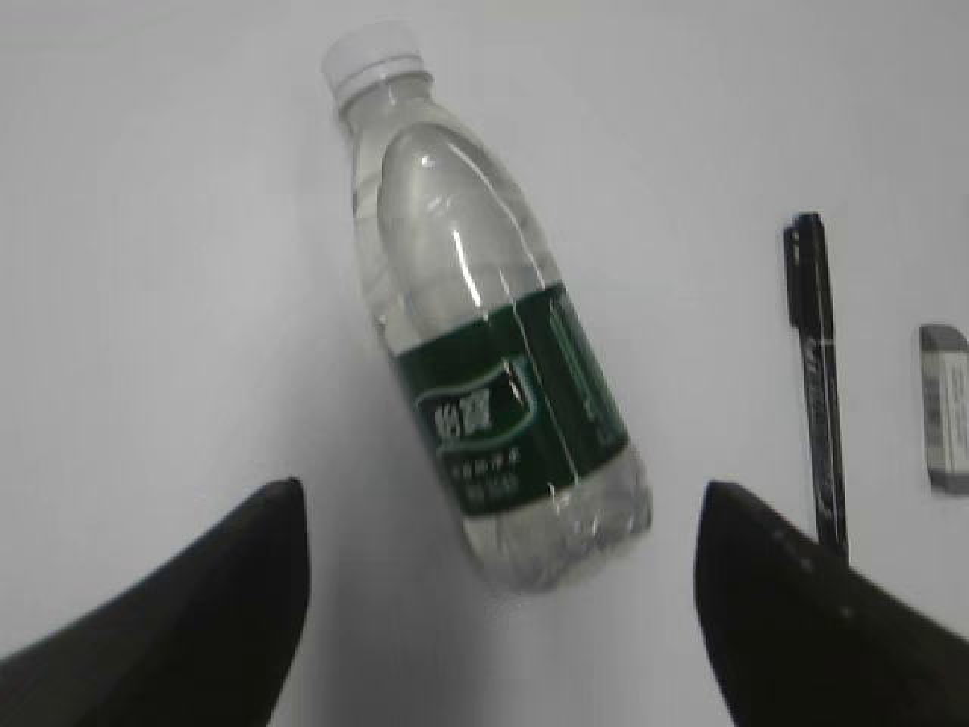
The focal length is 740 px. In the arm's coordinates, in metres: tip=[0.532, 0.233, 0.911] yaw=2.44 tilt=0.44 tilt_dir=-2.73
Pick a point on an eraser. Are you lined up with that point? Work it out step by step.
Eraser: pixel (942, 429)
Spot straight below the gripper: (411, 447)
Error right in the picture: about 0.204 m
Error up in the picture: about 0.005 m
Picture right, in the arm's axes = (cos(yaw), sin(yaw)) = (cos(2.44), sin(2.44)) = (-0.764, 0.645)
Picture up, in the arm's axes = (-sin(yaw), cos(yaw)) = (-0.645, -0.764)
Move = error right * picture right + error up * picture up = 0.204 * (-0.764, 0.645) + 0.005 * (-0.645, -0.764) = (-0.159, 0.128) m
Target = tip + move = (0.532, 0.233) + (-0.159, 0.128) = (0.373, 0.361) m
Length of the move = sqrt((-0.159)^2 + 0.128^2) = 0.204 m
Lined up (within 0.02 m)? 0.204 >= 0.02, so no
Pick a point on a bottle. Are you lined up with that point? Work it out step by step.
Bottle: pixel (485, 380)
Spot straight below the gripper: (411, 447)
Error right in the picture: about 0.016 m
Error up in the picture: about 0.025 m
Picture right, in the arm's axes = (cos(yaw), sin(yaw)) = (cos(2.44), sin(2.44)) = (-0.764, 0.645)
Picture up, in the arm's axes = (-sin(yaw), cos(yaw)) = (-0.645, -0.764)
Move = error right * picture right + error up * picture up = 0.016 * (-0.764, 0.645) + 0.025 * (-0.645, -0.764) = (-0.028, -0.009) m
Target = tip + move = (0.532, 0.233) + (-0.028, -0.009) = (0.504, 0.224) m
Length of the move = sqrt((-0.028)^2 + (-0.009)^2) = 0.029 m
Lined up (within 0.02 m)? 0.029 >= 0.02, so no
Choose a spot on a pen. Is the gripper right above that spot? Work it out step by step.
Pen: pixel (816, 386)
Spot straight below the gripper: (411, 447)
Error right in the picture: about 0.154 m
Error up in the picture: about 0.021 m
Picture right, in the arm's axes = (cos(yaw), sin(yaw)) = (cos(2.44), sin(2.44)) = (-0.764, 0.645)
Picture up, in the arm's axes = (-sin(yaw), cos(yaw)) = (-0.645, -0.764)
Move = error right * picture right + error up * picture up = 0.154 * (-0.764, 0.645) + 0.021 * (-0.645, -0.764) = (-0.131, 0.083) m
Target = tip + move = (0.532, 0.233) + (-0.131, 0.083) = (0.401, 0.316) m
Length of the move = sqrt((-0.131)^2 + 0.083^2) = 0.155 m
Lined up (within 0.02 m)? 0.155 >= 0.02, so no
